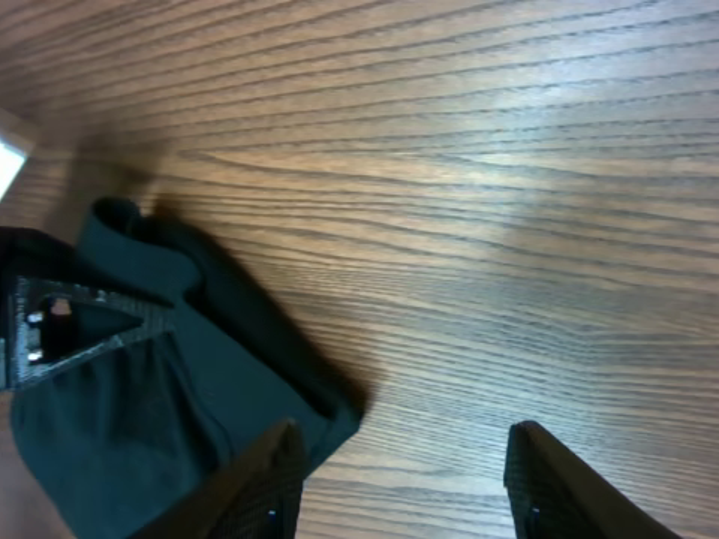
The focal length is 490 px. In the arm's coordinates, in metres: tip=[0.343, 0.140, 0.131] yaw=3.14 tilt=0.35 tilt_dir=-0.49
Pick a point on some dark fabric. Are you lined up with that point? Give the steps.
Dark fabric: pixel (146, 418)
Spot straight below the gripper: (497, 267)
Gap right in the image ≈ -0.215 m
Gap up in the image ≈ -0.117 m
Image right, in the arm's axes = (cos(yaw), sin(yaw)) = (cos(3.14), sin(3.14)) = (-1.000, 0.002)
Image up, in the arm's axes = (-sin(yaw), cos(yaw)) = (-0.002, -1.000)
Move = gap right · image right + gap up · image up = -0.215 · (-1.000, 0.002) + (-0.117) · (-0.002, -1.000) = (0.215, 0.117) m
Goal = tip + move = (0.343, 0.140) + (0.215, 0.117) = (0.558, 0.257) m
Distance to move = √(0.215² + 0.117²) = 0.245 m
Lined up (within 0.02 m)? 0.245 ≥ 0.02, so no
